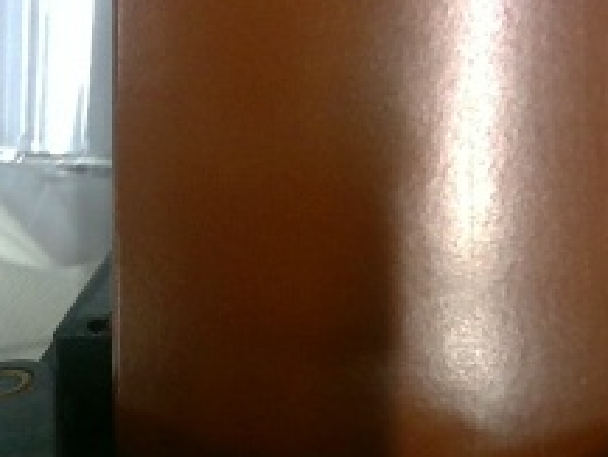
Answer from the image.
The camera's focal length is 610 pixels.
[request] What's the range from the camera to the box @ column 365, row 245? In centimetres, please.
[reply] About 6.7 cm.
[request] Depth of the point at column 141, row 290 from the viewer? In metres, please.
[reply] About 0.067 m.
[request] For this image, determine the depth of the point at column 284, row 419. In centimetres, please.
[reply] About 6.7 cm.
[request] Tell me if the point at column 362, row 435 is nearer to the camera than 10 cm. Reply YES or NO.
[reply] YES.
